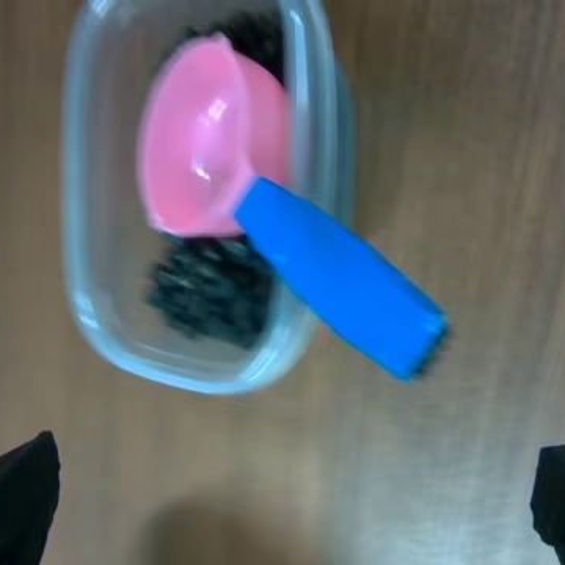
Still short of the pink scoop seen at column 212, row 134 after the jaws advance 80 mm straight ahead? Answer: Yes
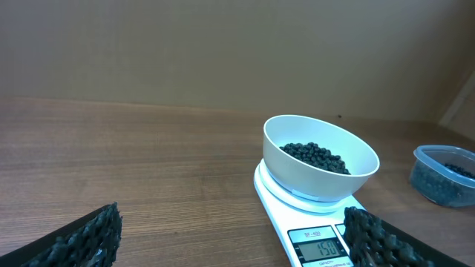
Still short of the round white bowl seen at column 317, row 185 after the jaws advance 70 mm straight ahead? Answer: Yes
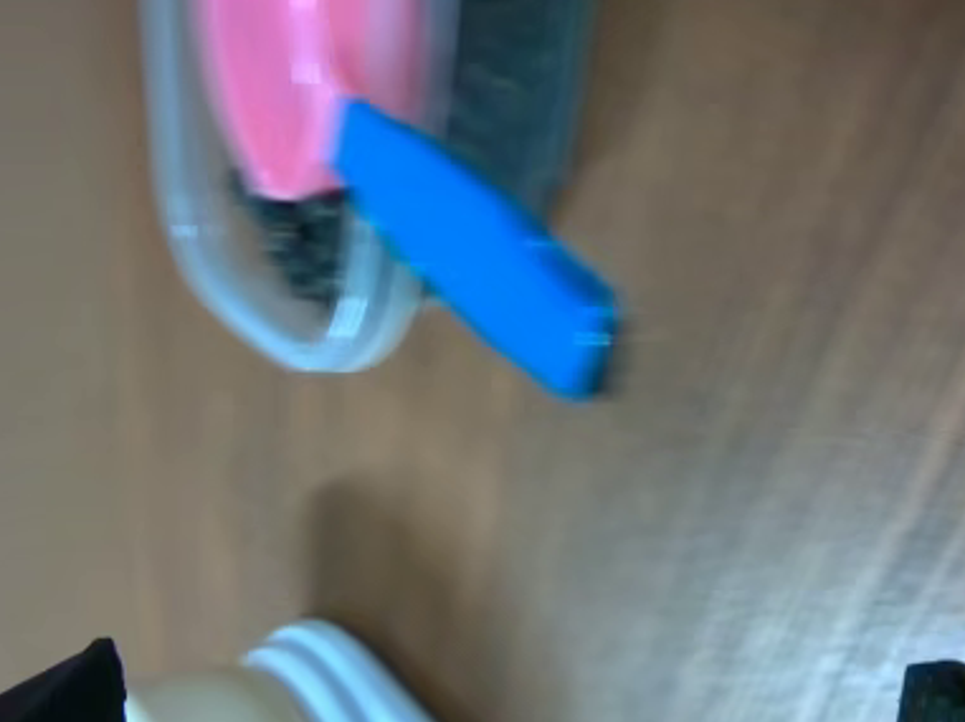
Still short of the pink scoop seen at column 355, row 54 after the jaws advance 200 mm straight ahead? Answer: No
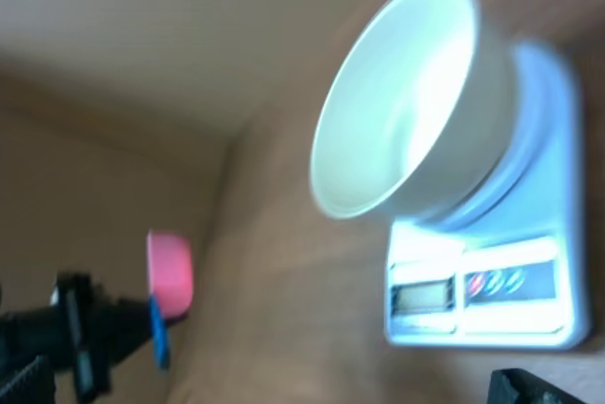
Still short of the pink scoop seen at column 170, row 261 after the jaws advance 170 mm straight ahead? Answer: Yes
